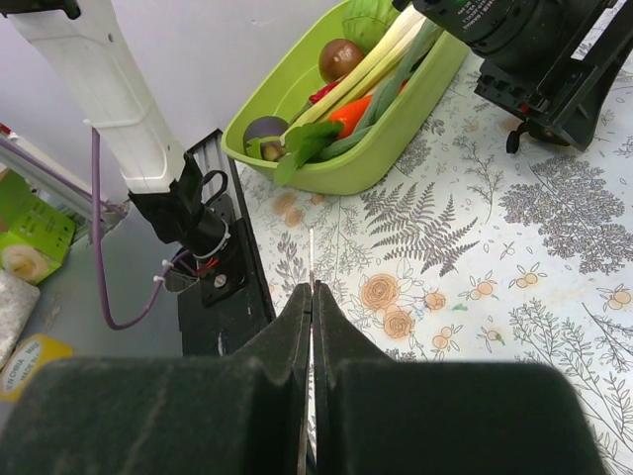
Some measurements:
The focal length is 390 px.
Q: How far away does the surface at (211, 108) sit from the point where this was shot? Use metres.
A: 0.736 metres
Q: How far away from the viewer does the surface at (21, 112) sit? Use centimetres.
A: 63.2 centimetres
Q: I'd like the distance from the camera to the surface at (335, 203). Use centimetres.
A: 48.8 centimetres
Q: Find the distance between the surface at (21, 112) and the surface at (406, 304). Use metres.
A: 0.686 metres
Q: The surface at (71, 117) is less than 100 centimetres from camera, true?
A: Yes
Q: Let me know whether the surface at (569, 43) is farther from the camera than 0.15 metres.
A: Yes
